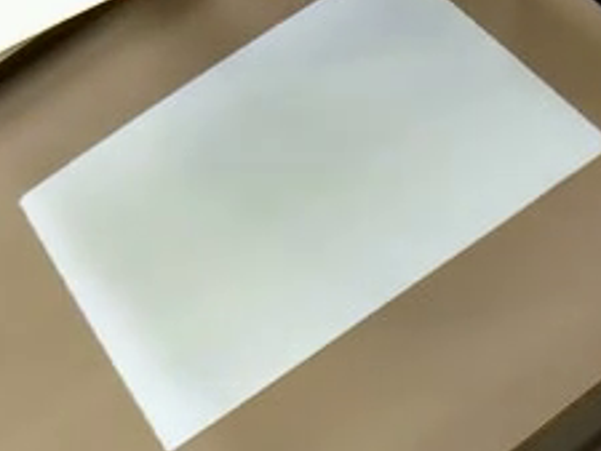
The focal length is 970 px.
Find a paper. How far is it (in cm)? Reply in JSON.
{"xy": [369, 137], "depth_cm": 55.3}
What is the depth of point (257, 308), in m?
0.521
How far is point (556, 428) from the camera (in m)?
0.437
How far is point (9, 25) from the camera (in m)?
0.327
